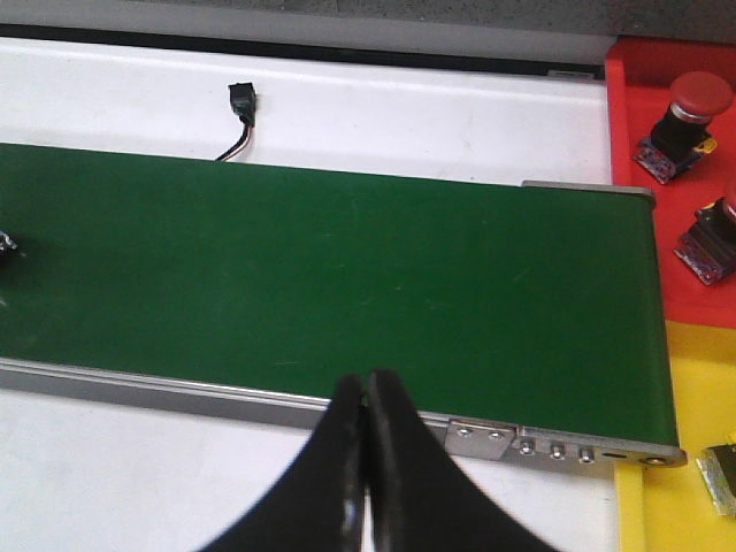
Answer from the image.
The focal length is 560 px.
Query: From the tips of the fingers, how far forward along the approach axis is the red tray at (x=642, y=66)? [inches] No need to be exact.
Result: 15 inches
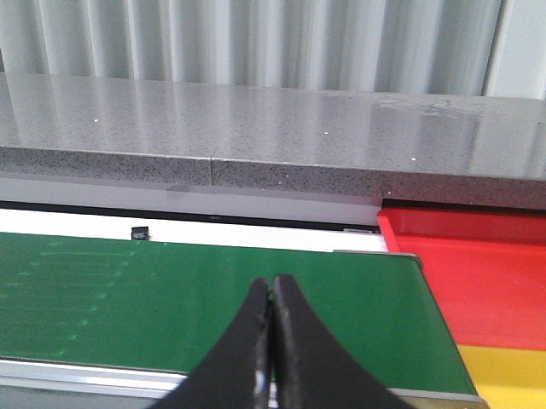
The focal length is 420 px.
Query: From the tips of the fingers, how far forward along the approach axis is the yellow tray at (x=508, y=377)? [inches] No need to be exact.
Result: 7 inches
